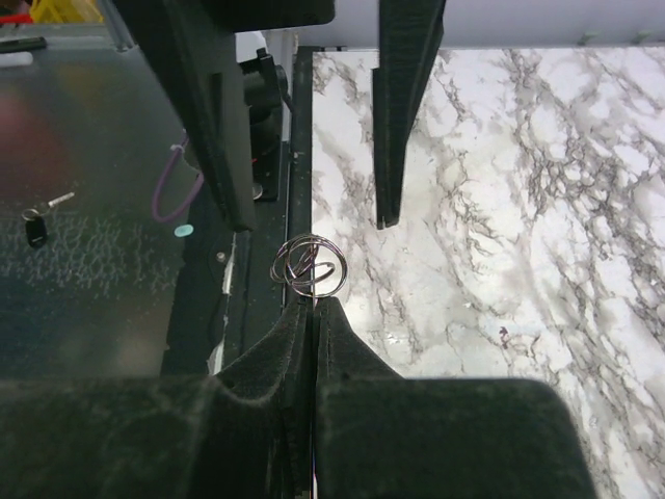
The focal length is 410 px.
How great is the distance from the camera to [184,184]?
0.55 m

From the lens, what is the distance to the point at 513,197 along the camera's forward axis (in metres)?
0.54

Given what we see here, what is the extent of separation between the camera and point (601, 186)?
54.3 centimetres

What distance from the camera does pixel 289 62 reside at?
0.69 metres

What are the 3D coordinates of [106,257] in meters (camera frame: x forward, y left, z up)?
(0.492, 0.279, -0.006)

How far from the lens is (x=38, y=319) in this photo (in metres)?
0.45

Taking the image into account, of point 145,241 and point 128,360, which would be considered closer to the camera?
point 128,360

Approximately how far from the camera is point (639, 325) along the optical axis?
0.44 metres

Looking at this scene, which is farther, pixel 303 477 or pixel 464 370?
pixel 464 370

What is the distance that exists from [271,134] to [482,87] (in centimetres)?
35.7

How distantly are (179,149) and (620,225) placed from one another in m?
0.60

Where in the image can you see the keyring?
(309, 265)

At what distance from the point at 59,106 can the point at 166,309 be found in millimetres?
425

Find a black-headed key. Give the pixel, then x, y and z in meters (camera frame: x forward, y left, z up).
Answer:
(36,224), at (0.517, 0.384, 0.037)

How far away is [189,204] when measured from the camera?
20.95 inches

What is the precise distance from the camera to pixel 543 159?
0.57 metres

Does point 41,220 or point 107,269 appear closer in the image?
point 107,269

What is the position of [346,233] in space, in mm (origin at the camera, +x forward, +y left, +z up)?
(508, -13, 24)

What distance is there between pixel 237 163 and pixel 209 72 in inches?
1.14
